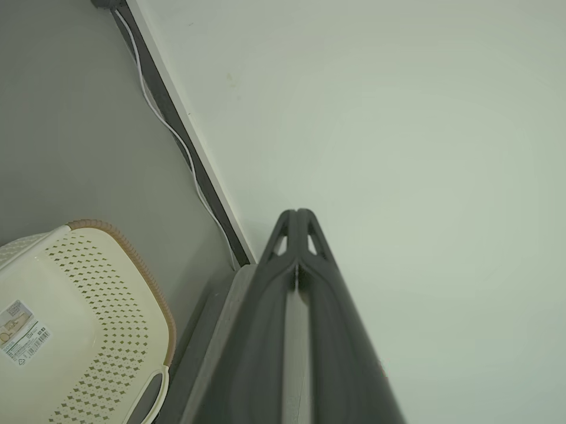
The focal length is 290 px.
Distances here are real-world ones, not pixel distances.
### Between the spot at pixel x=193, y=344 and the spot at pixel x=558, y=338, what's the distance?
39.8 inches.

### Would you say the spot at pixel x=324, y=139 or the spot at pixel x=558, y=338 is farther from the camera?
The spot at pixel x=558, y=338.

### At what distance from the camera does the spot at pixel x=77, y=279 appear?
17.7 inches.

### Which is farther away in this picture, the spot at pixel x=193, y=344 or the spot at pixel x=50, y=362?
The spot at pixel x=193, y=344.

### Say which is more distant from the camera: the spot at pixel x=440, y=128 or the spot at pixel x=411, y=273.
The spot at pixel x=411, y=273.

